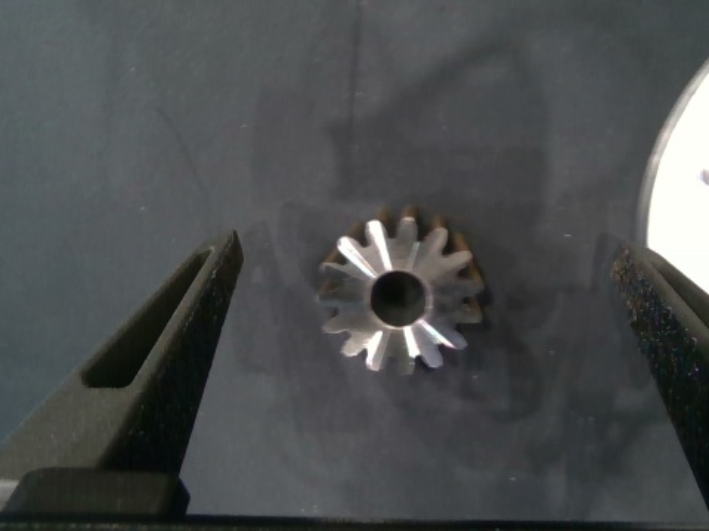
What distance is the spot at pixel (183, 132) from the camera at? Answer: 13.8 cm.
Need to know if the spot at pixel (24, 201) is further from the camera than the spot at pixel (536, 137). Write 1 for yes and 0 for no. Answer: 1
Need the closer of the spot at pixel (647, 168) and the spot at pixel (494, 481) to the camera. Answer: The spot at pixel (647, 168).
